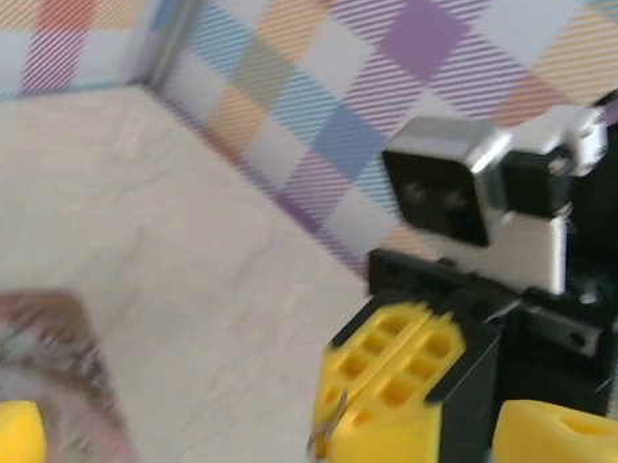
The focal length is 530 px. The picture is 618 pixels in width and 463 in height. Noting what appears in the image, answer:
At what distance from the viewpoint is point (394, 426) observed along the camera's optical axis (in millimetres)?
169

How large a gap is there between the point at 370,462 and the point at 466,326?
5.8cm

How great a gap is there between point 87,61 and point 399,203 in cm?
67.3

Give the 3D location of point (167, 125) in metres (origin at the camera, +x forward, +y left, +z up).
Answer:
(0.792, 0.217, 0.163)

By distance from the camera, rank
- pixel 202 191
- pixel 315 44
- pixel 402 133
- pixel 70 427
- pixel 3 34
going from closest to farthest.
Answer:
pixel 402 133
pixel 70 427
pixel 3 34
pixel 202 191
pixel 315 44

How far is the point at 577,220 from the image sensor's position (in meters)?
0.246

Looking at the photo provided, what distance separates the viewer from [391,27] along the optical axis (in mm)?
720

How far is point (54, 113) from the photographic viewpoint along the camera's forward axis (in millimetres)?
658

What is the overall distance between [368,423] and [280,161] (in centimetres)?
70.3

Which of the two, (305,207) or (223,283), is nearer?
(223,283)

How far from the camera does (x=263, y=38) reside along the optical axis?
80.1 centimetres

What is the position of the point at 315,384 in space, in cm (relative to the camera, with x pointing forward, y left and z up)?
(56.2, -0.6, -16.2)

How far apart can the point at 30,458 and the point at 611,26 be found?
717 millimetres

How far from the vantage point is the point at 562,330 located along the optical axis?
0.648 feet

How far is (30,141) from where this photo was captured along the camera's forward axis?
0.594m

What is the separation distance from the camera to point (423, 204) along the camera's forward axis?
0.206 metres

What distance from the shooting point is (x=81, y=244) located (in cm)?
52.4

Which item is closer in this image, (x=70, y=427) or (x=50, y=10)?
(x=70, y=427)

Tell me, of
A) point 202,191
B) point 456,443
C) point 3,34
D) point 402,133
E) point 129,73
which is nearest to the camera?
point 456,443

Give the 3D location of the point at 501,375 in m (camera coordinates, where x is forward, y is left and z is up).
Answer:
(0.209, -0.074, -0.055)

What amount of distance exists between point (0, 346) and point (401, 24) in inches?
24.33

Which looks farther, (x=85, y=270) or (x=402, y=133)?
(x=85, y=270)

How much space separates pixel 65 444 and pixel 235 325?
0.278 m
